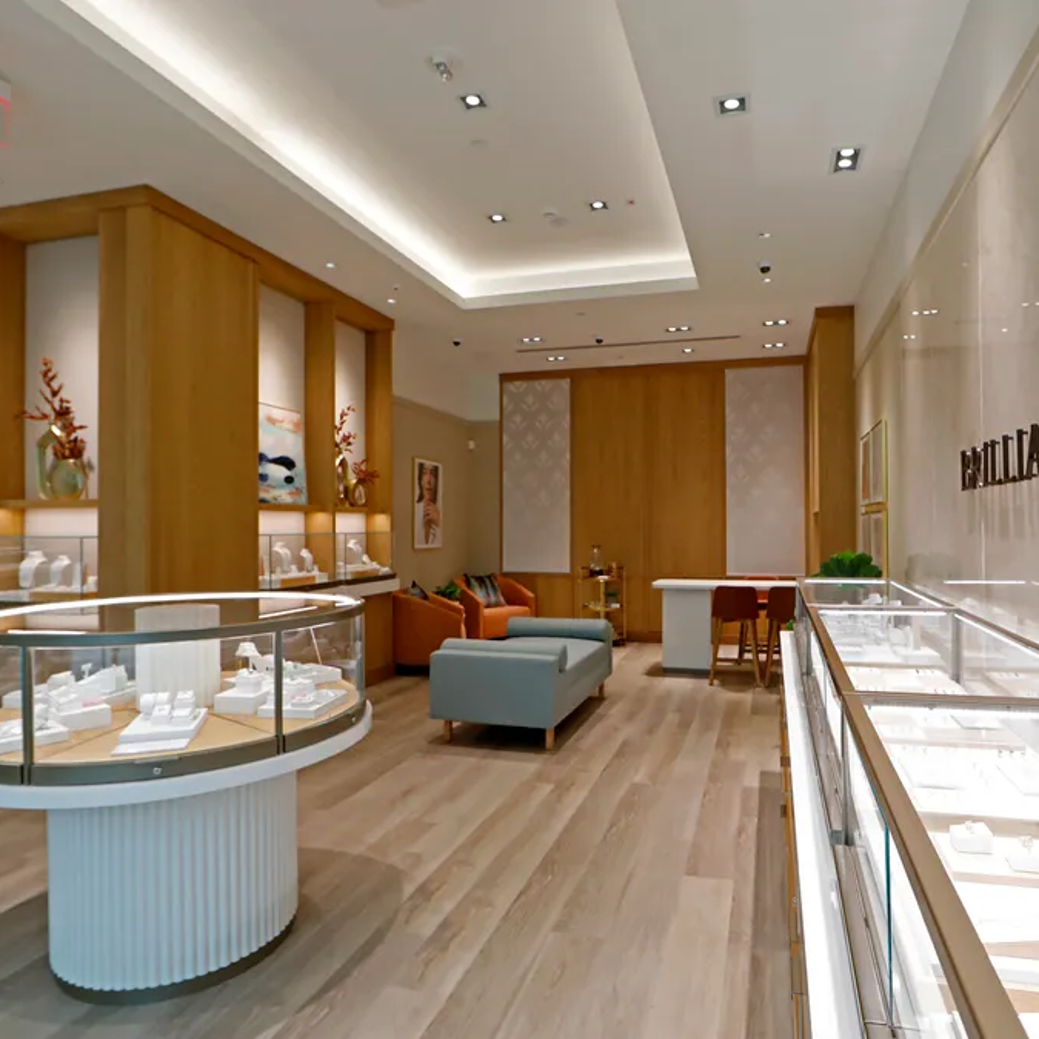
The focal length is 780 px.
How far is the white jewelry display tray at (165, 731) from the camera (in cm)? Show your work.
Endpoints: (112, 752), (206, 708)
Actual size: about 32.1 cm
Size in pixels = sqrt((206 - 112)^2 + (752 - 708)^2) = 104 px
Distance from the camera = focal length * actual size / size in pixels = 780 * 32.1 / 104 = 240.8 cm
